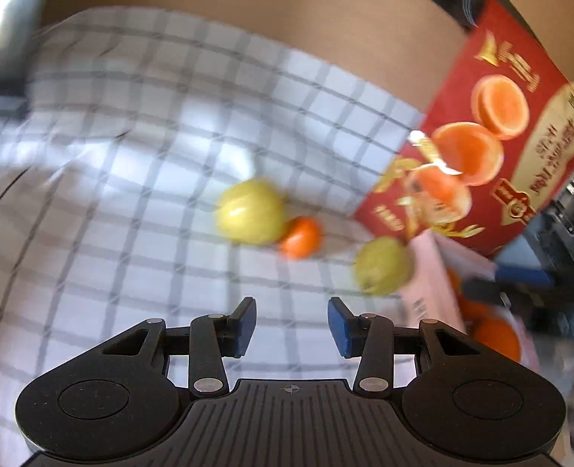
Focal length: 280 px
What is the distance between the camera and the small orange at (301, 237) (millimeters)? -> 254 mm
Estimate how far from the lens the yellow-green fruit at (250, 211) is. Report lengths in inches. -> 9.0 in
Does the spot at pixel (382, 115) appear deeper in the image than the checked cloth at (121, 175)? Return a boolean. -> true
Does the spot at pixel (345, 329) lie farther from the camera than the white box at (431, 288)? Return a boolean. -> false
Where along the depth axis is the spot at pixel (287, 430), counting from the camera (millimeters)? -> 46 mm
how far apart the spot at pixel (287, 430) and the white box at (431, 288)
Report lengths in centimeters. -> 25.9 cm
